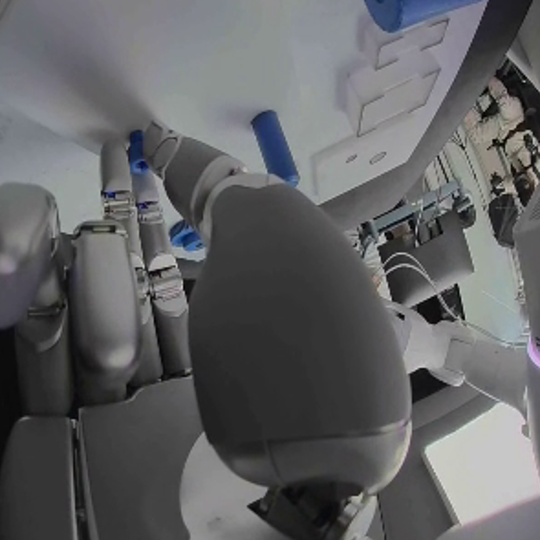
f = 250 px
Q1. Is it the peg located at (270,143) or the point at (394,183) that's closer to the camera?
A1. The peg located at (270,143)

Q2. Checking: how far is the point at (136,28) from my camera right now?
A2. Approximately 6.4 centimetres

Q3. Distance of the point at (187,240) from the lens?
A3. Approximately 25.8 centimetres

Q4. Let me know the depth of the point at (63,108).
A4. Approximately 7.1 centimetres

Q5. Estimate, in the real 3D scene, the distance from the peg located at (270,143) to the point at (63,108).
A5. Approximately 10.7 centimetres

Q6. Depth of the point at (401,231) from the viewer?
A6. Approximately 156.4 centimetres

